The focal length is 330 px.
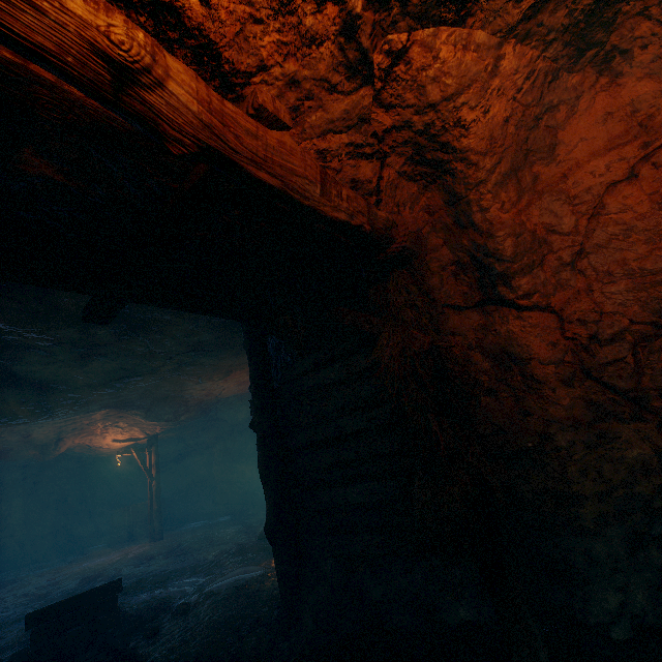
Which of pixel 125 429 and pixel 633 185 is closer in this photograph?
pixel 633 185

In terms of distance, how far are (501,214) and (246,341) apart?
12.6ft

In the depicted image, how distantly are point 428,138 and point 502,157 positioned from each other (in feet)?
2.26

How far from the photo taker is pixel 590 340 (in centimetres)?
298

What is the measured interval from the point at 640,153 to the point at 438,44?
1.98 m

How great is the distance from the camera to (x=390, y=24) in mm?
2258

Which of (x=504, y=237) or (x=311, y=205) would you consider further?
(x=504, y=237)

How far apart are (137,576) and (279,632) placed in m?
7.34

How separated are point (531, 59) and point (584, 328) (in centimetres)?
229

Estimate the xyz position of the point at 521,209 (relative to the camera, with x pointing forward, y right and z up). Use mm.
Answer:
(3123, 1801, 1147)

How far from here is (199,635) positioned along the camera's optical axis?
4379 mm

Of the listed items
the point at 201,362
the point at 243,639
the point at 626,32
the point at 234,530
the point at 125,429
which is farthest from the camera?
the point at 125,429

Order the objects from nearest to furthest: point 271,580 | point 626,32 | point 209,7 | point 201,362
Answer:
point 209,7 → point 626,32 → point 271,580 → point 201,362

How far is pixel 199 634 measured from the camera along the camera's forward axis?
442 cm

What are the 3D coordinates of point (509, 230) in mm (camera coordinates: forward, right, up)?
(3070, 1655, 935)

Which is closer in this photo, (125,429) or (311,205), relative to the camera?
(311,205)

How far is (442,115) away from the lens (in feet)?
8.93

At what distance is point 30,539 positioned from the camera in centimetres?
1808

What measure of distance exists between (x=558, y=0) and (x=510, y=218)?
149 centimetres

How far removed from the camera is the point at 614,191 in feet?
9.52

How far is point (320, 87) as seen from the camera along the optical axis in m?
2.48

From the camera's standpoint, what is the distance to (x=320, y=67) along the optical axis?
7.75ft

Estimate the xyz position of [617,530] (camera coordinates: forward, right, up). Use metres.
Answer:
(2.93, 2.53, -1.76)
